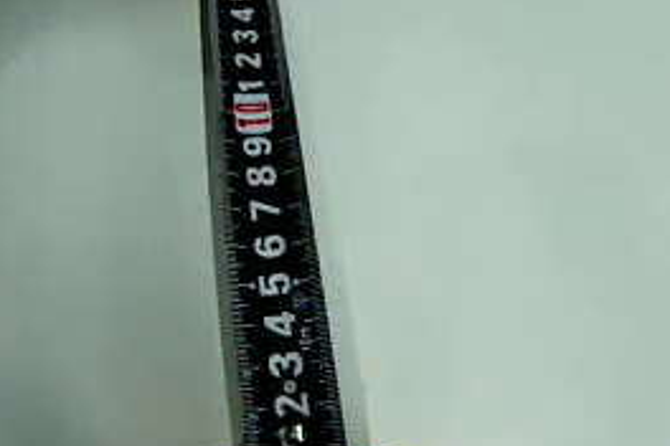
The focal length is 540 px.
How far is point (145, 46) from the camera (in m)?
0.18
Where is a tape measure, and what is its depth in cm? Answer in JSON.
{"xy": [275, 305], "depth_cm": 12.1}
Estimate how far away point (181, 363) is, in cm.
13.7
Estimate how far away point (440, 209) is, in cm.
15.1
